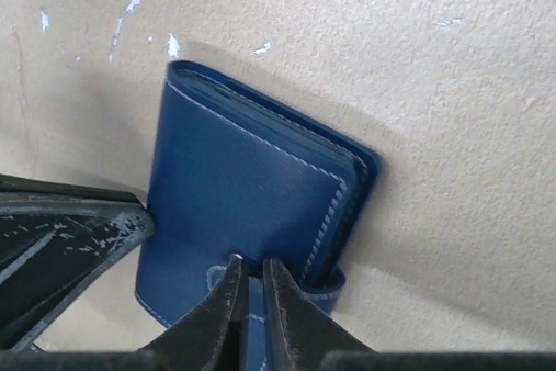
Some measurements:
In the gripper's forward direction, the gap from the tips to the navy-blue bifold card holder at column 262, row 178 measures 0.02 meters.
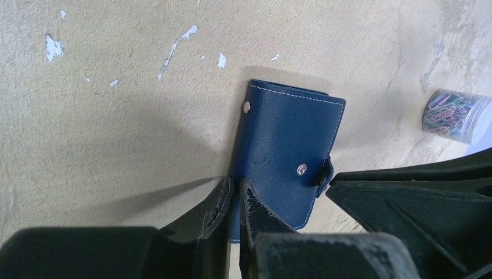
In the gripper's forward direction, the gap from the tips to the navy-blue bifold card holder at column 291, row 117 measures 0.03 meters.
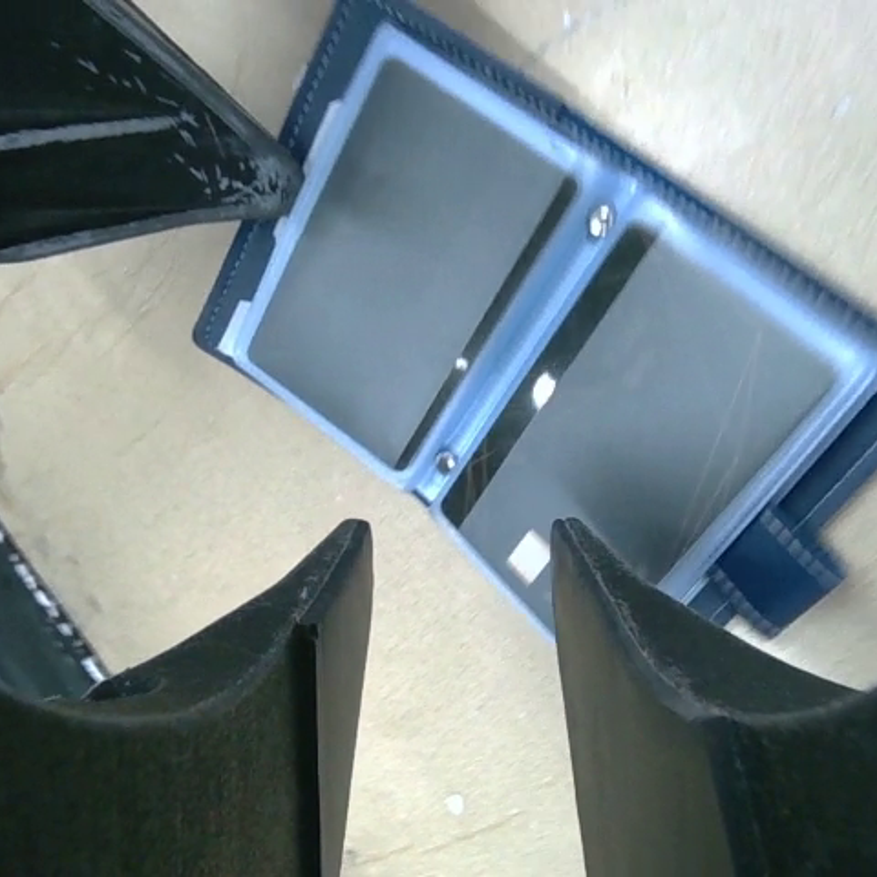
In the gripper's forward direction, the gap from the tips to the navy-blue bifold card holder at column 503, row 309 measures 0.06 meters.
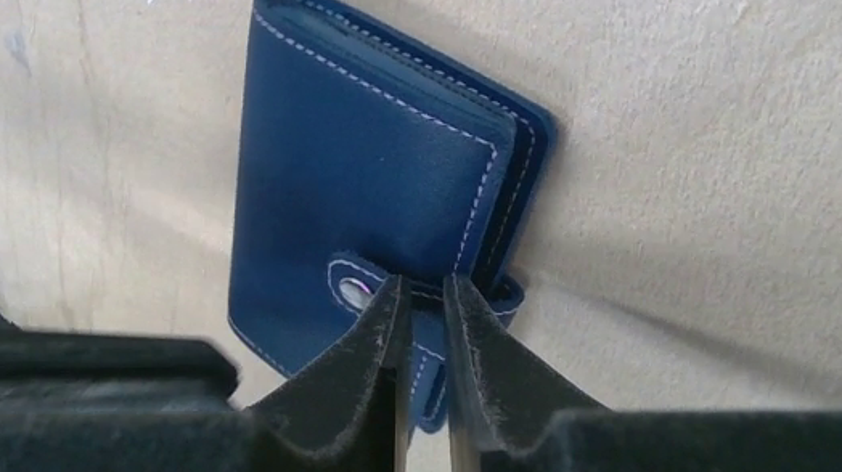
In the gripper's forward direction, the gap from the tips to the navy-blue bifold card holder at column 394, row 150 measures 0.02 meters.
